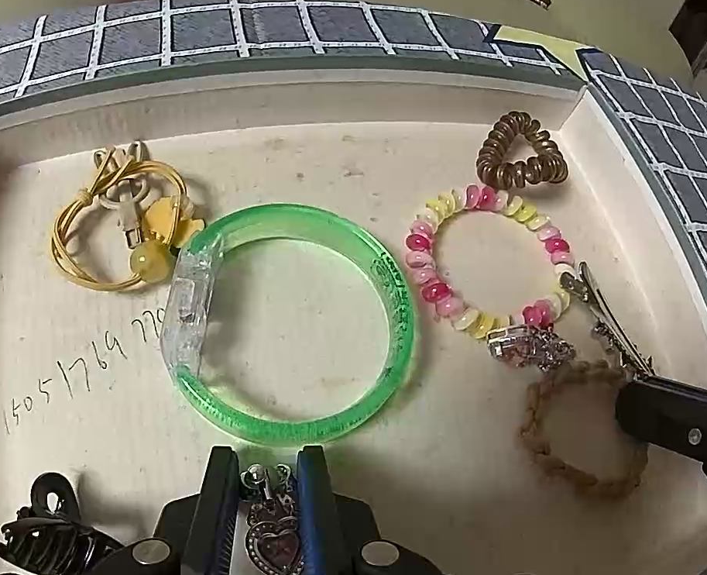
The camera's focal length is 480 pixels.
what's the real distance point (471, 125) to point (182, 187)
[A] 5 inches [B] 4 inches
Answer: [A] 5 inches
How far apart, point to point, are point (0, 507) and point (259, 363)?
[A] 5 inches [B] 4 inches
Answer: [B] 4 inches
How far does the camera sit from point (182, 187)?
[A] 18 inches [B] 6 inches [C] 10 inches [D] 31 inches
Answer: [B] 6 inches
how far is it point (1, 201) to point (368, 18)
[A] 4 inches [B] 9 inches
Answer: [B] 9 inches
